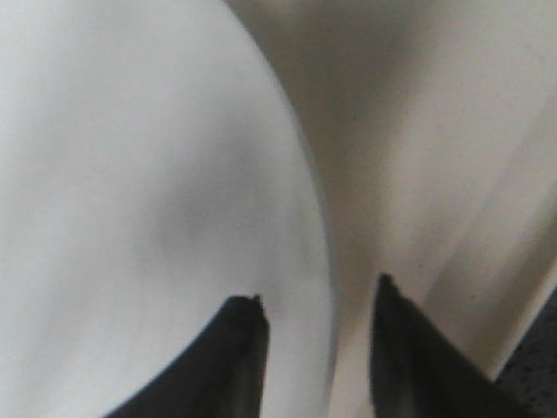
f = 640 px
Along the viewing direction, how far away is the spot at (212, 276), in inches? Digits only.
6.0
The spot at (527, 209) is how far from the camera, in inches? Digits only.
5.5
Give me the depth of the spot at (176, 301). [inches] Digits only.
6.1
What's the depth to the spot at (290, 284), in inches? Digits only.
5.7
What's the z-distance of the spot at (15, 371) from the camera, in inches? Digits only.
6.5
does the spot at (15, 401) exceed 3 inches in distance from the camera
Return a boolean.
True
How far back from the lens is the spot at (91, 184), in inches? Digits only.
6.1
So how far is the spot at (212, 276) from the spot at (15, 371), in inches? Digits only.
2.2
